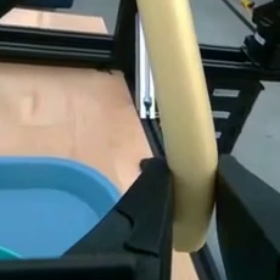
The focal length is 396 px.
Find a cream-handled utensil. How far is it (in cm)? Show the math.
Position in the image: (172, 74)
Endpoints: (151, 67), (201, 59)
Size in pixels = √((201 - 151)² + (67 - 59)²) = 51 px
Physical size ≈ 1.2 cm
Depth = focal length · physical size / size in pixels = 396 · 1.2 / 51 = 9.3 cm
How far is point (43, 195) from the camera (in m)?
0.351
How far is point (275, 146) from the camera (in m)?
2.052
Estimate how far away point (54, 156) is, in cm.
39.6
